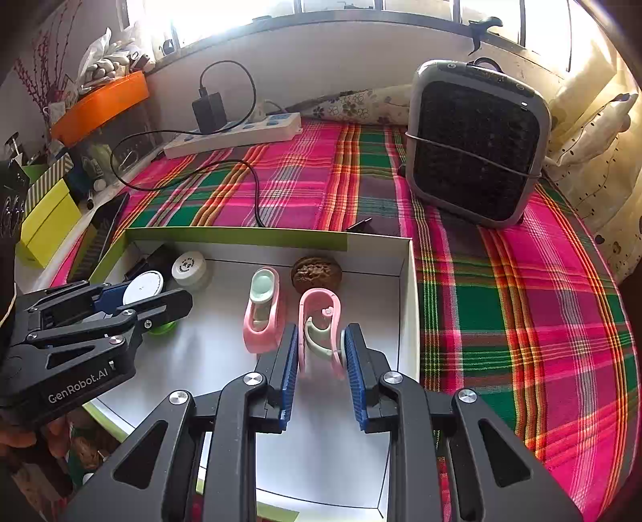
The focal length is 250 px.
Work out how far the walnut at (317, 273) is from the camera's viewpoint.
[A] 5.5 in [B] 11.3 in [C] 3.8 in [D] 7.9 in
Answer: [A] 5.5 in
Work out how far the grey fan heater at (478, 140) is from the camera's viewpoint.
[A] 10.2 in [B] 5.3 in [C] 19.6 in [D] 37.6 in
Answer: [B] 5.3 in
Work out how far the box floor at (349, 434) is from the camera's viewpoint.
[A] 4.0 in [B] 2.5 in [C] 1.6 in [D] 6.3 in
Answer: [A] 4.0 in
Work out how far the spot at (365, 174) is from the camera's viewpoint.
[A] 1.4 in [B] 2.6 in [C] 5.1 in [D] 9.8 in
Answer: [D] 9.8 in
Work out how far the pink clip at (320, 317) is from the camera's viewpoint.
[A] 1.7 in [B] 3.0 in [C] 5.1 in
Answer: [C] 5.1 in
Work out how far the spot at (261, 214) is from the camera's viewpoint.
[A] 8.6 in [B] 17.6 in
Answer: [A] 8.6 in
